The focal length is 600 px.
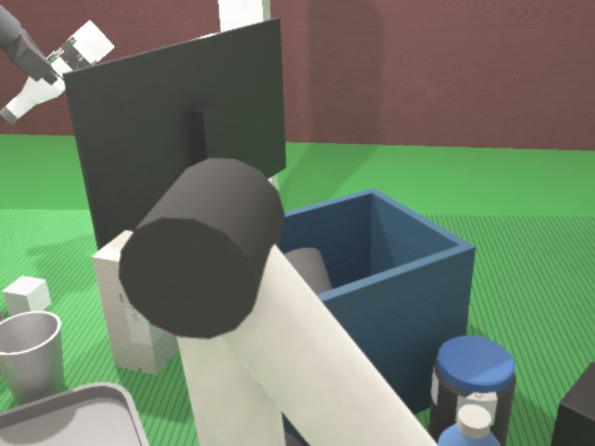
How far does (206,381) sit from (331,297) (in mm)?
235

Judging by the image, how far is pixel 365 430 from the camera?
362 mm

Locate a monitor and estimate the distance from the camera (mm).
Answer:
(175,118), 980 mm

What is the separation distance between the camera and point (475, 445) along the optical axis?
22.27 inches

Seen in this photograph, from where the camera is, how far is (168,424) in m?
0.761

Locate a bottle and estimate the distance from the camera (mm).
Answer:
(63, 60), 1062 mm

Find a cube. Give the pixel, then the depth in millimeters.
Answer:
[26,296], 949 millimeters

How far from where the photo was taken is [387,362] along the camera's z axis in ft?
2.275

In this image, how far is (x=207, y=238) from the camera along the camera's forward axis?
329 millimetres

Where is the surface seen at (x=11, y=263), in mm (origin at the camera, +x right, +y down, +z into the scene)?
(-533, 76, 1127)

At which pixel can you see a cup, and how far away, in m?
(34, 365), 0.756 m

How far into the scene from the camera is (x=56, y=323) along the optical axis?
80.1 centimetres

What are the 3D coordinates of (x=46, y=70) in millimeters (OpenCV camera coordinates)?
(-420, -255, 1004)

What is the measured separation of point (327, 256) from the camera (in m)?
0.838

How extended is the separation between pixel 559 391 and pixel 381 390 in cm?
51.7

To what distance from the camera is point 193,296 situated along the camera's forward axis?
34.8 centimetres
